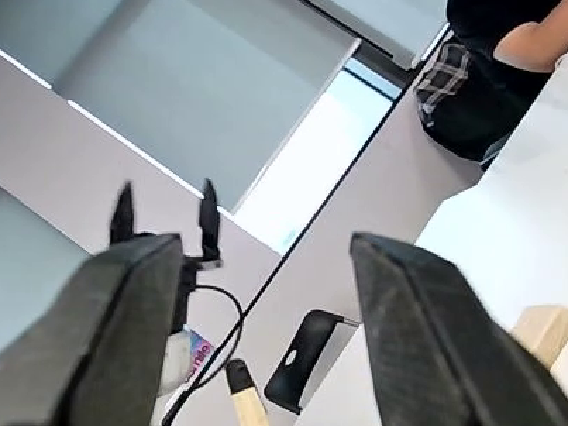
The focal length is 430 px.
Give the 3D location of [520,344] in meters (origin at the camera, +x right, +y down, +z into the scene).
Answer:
(0.034, 0.019, 0.064)

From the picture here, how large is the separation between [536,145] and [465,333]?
701mm

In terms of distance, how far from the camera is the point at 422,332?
67 millimetres

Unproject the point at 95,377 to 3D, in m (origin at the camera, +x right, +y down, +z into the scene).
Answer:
(-0.027, 0.024, 0.059)

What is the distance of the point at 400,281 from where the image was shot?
0.07 metres

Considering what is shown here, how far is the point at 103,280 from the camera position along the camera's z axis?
0.07m

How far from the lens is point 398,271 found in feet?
0.25

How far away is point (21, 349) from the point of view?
2.31 inches

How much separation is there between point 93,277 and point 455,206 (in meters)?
0.83

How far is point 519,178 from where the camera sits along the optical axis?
636 millimetres

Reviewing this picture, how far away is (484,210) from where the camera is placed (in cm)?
67.5

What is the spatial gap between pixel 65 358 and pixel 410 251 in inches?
2.44

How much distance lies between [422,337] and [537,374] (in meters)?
0.01

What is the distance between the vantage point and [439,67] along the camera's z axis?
1.69m

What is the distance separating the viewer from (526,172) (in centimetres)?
62.7

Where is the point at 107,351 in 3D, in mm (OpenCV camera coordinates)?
(-27, 21, 63)

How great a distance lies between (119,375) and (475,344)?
0.180 feet
